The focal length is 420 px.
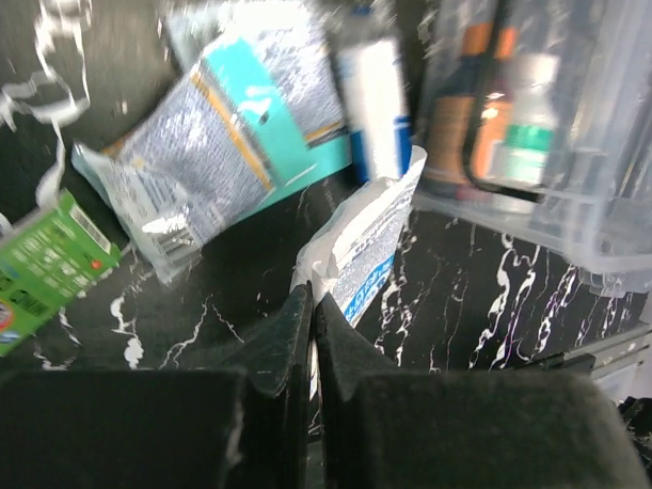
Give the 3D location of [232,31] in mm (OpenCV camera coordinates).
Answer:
(-39, -87, 170)

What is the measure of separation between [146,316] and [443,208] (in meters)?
0.17

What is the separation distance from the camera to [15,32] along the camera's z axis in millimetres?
148

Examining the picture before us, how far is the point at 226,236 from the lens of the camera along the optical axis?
0.712 ft

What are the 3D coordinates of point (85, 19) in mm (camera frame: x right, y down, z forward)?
(-93, -87, 158)

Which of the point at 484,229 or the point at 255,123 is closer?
the point at 255,123

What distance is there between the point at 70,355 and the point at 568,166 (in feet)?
0.78

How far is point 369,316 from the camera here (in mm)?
295

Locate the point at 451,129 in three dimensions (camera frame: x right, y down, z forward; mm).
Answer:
(73, -66, 242)

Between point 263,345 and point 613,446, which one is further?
point 263,345

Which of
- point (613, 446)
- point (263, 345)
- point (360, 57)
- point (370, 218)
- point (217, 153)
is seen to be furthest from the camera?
point (360, 57)

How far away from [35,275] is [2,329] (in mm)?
24

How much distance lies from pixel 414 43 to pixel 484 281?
0.21 metres

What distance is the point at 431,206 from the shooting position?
262 mm

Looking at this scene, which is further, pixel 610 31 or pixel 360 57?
pixel 360 57

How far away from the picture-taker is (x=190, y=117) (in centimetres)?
16.9

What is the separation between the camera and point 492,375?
0.111 ft

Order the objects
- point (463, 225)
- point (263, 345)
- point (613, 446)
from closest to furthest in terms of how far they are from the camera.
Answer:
point (613, 446) < point (263, 345) < point (463, 225)

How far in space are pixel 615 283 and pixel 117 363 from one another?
0.52m

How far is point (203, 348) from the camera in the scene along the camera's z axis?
229mm

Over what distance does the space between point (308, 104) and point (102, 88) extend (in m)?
0.09

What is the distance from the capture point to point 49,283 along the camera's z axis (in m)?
0.16

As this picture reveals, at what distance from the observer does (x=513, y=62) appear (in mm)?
249
